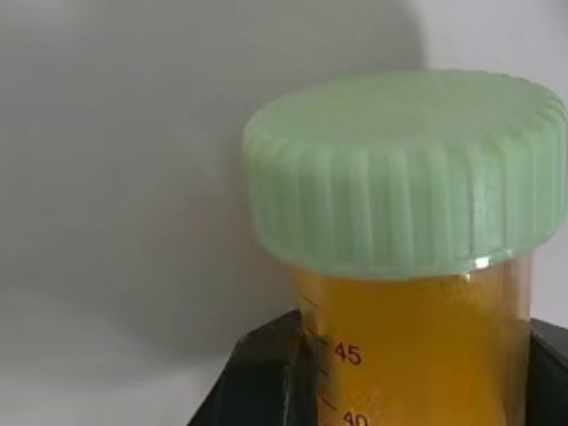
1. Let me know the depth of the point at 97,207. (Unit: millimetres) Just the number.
94
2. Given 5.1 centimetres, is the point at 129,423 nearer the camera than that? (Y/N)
N
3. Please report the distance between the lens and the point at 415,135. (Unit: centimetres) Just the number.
7.7
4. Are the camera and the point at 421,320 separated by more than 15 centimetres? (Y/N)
N
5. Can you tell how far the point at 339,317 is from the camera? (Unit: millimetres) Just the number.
86
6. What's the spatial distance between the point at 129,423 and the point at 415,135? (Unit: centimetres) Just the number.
5.8
